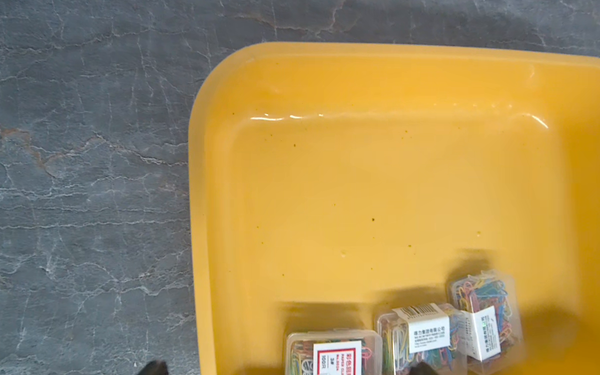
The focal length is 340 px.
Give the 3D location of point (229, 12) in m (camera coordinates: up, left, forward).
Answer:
(0.124, 0.054, 0.251)

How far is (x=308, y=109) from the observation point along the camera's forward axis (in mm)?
255

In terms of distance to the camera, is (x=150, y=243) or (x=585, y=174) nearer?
(x=150, y=243)

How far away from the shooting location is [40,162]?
0.682 ft

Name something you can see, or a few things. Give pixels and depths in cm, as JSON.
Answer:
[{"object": "yellow storage box", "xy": [383, 170], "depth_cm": 27.6}]

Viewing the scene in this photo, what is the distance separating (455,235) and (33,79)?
1.091ft

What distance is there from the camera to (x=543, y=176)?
327 mm

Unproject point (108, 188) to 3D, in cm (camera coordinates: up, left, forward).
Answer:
(0.0, 12.8, 21.9)

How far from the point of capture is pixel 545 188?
0.327 metres

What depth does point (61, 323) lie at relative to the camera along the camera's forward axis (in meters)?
0.207

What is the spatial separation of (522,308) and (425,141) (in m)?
0.172

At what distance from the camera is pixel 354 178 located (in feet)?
0.877

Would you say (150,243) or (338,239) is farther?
(338,239)

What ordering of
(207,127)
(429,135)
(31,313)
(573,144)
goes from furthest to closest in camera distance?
(573,144), (429,135), (31,313), (207,127)

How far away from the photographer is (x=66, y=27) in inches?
8.52

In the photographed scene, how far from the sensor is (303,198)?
0.254 metres

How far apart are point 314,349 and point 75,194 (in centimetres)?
18.4

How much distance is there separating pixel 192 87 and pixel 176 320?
153 mm
